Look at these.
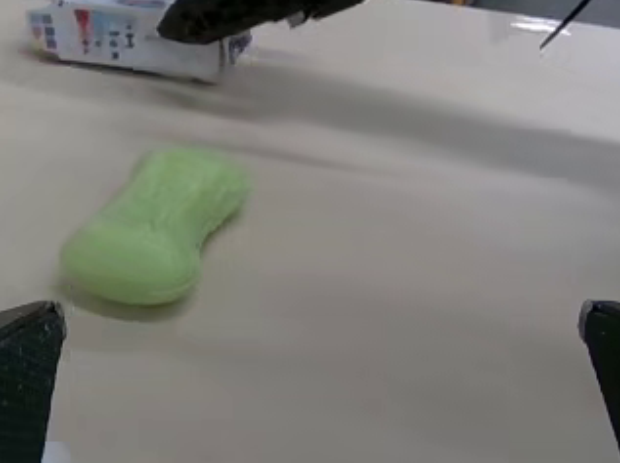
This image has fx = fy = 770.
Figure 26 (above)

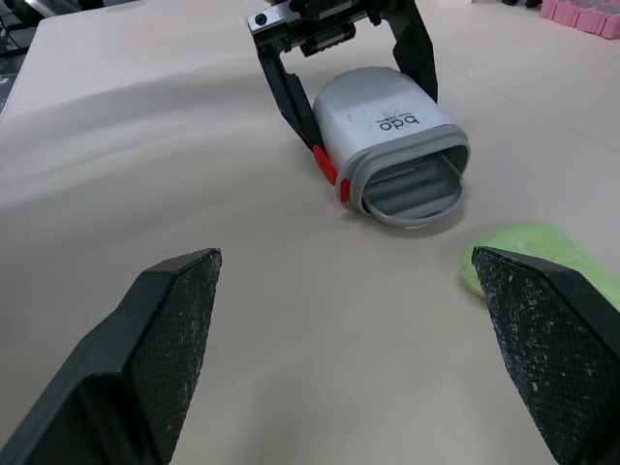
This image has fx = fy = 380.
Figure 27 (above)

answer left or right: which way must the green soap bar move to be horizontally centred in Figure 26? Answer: right
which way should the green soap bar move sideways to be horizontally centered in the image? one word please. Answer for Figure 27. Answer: left
